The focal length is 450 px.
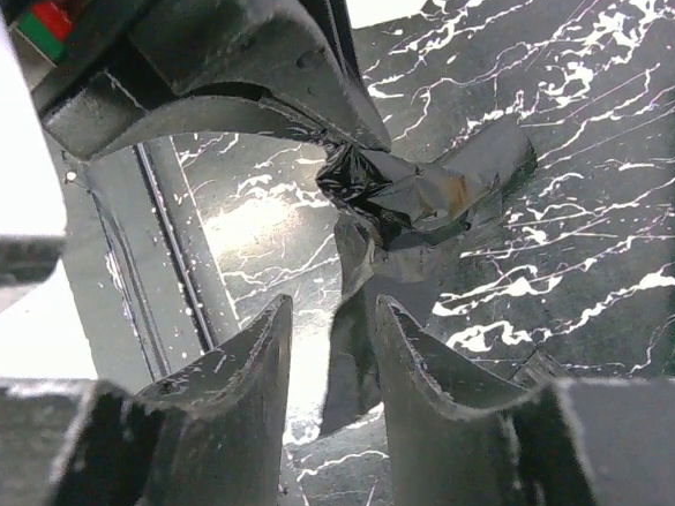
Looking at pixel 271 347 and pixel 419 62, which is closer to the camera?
pixel 271 347

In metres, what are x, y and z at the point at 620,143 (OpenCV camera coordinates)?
(0.248, -0.096, 0.390)

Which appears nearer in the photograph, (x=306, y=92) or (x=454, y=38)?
(x=306, y=92)

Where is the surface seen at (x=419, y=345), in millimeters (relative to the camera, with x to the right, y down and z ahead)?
(18, 20, 99)

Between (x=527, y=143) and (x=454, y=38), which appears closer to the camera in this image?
(x=527, y=143)

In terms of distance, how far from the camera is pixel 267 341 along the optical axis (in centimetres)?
10.4

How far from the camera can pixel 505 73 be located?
414mm

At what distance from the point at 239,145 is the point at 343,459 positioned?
320 mm

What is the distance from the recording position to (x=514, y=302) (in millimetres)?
395

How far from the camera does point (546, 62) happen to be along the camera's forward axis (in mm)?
408

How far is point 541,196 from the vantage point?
1.307 feet

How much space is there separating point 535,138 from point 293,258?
250 mm

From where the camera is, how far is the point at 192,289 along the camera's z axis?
1.512ft

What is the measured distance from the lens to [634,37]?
15.56 inches

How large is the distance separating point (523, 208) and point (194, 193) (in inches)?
12.64

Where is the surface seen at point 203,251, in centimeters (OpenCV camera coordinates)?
(-13.7, -0.1, 46.3)

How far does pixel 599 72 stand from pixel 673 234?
157 mm

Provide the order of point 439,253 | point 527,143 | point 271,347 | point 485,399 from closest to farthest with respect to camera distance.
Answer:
point 485,399 < point 271,347 < point 439,253 < point 527,143

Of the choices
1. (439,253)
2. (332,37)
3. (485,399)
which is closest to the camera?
(485,399)

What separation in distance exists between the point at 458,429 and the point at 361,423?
0.388 m

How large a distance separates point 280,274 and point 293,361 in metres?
0.083

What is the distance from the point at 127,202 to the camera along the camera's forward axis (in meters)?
0.479

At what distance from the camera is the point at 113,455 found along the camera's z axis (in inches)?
1.33
